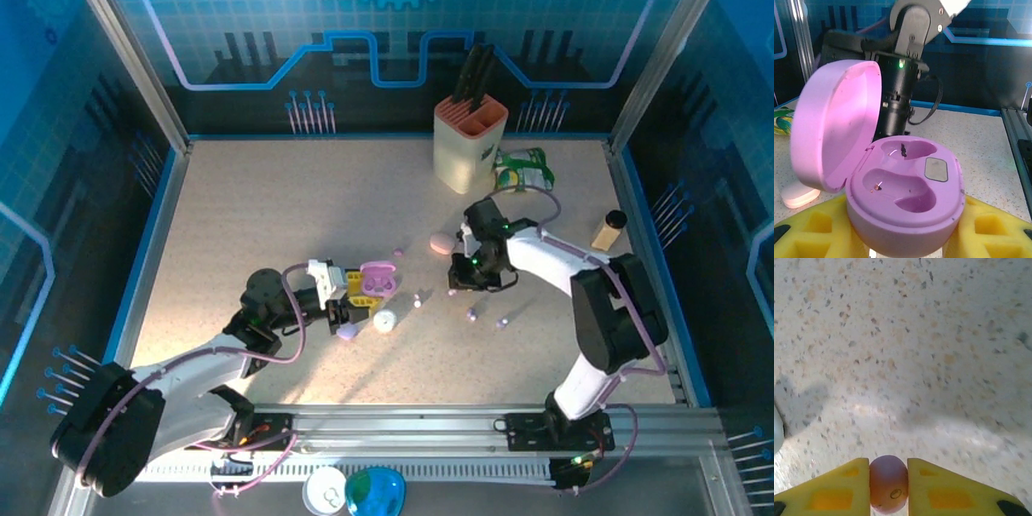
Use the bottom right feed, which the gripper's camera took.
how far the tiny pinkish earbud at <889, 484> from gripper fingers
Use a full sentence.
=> The tiny pinkish earbud at <889, 484> lies roughly 0.6 cm from the fingertips.
